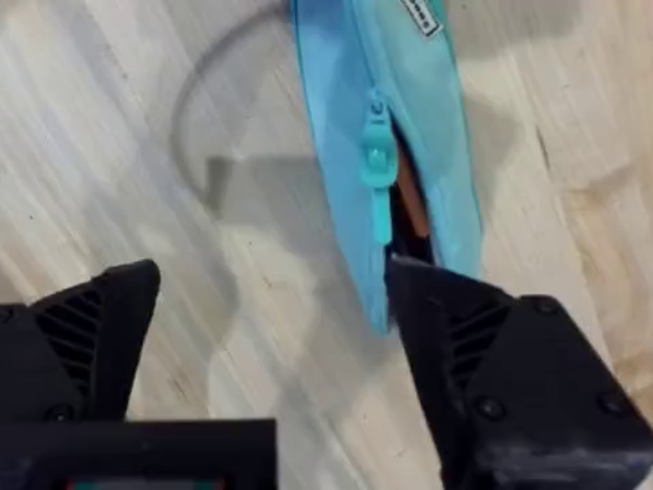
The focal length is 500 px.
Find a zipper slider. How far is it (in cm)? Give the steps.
Position in the image: (378, 172)
Edges: (379, 94), (379, 242)
Apparent size = 242 - 94 = 148 px
Actual size ≈ 7.3 cm
Depth = focal length * actual size / apparent size = 500 * 7.3 / 148 = 24.7 cm
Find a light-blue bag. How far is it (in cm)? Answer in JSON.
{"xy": [373, 42], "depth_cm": 22.0}
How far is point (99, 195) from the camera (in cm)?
37.7
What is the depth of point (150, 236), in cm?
38.6
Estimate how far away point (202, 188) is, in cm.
36.3
